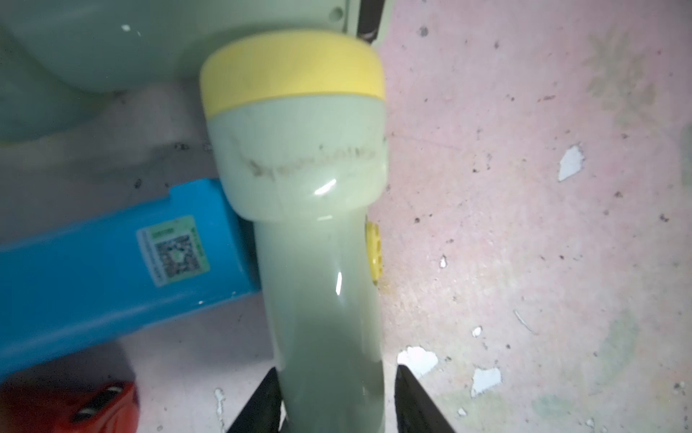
Looking at the image, how far left or right of the fingertips is the blue flashlight at (93, 270)? Answer: left by 2.6 inches
